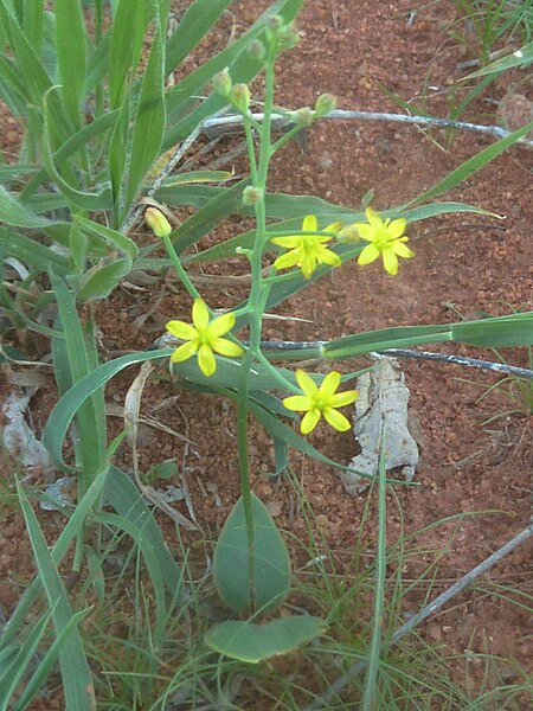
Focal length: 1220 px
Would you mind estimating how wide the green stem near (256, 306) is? 0.1 in
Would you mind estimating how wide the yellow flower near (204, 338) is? 0.8 in
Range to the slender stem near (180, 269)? 12.7 in
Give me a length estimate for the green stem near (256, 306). 5.7 in
